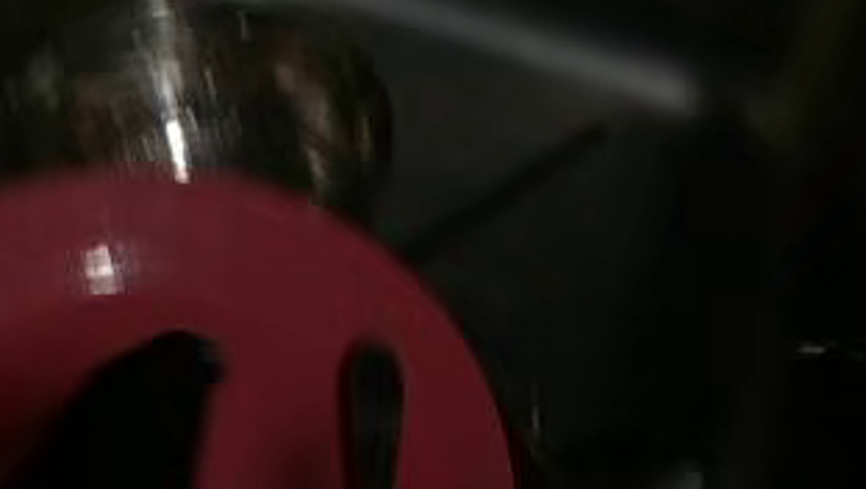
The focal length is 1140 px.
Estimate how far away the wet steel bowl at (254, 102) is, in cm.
39.9
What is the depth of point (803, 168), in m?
0.457
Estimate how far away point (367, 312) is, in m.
0.325
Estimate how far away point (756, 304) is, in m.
0.427
